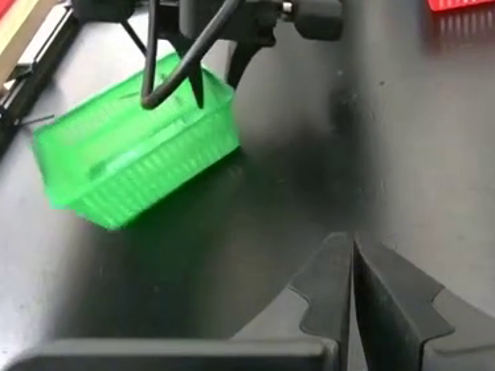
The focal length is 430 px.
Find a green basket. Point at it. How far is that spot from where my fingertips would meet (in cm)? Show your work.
Where the fingertips would meet: at (351, 251), depth ≈ 11.0 cm
Green basket: at (110, 133), depth ≈ 40.3 cm
Ahead = object depth − fingertip depth = 40.3 − 11.0 = 29.3 cm
Right of the fingertips ≈ -20.0 cm
Down from the fingertips ≈ -6.0 cm
Distance = √(ahead² + right² + down²) = √(29.3² + (-20.0)² + (-6.0)²) = 36.0 cm
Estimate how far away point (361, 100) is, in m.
0.410
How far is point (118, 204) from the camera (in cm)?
34.5
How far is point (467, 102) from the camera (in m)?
0.375
